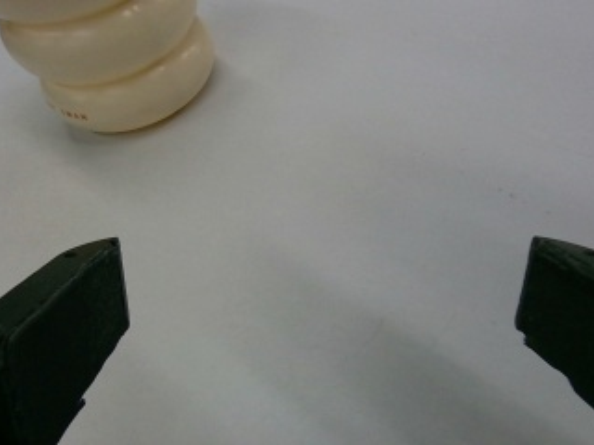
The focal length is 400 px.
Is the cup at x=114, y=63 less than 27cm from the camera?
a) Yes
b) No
a

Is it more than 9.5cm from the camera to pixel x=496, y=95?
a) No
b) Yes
b

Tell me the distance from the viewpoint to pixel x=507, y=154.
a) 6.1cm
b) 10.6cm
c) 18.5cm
c

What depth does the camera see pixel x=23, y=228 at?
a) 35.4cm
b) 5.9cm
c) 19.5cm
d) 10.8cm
c

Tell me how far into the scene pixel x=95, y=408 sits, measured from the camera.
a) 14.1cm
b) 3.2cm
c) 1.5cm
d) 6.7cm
a

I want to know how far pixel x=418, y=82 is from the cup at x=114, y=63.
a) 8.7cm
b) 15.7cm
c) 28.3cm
b

